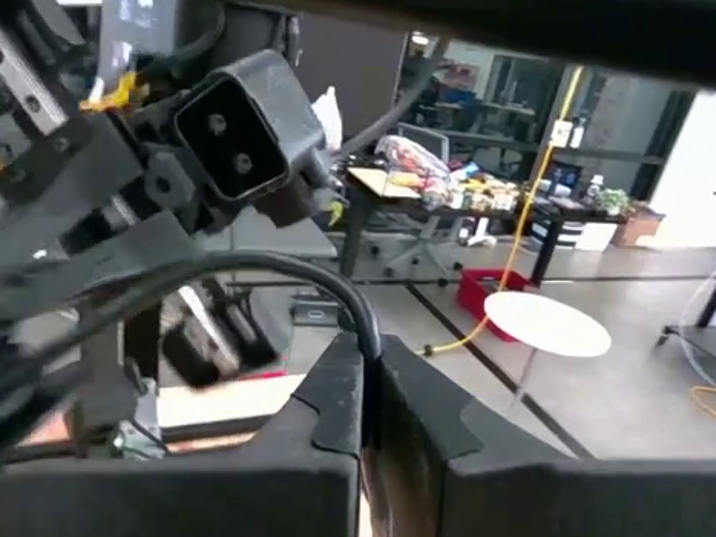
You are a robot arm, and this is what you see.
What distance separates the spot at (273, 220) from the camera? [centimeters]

Looks like 21.5 cm.

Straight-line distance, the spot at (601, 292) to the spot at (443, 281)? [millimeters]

About 1295 mm, straight-line.

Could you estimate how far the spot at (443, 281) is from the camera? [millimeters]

I'd estimate 3533 mm.

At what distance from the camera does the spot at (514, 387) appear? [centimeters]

249.3 cm or so.

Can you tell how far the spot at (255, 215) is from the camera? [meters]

Depth: 1.108 m.

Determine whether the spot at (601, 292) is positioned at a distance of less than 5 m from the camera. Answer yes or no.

yes

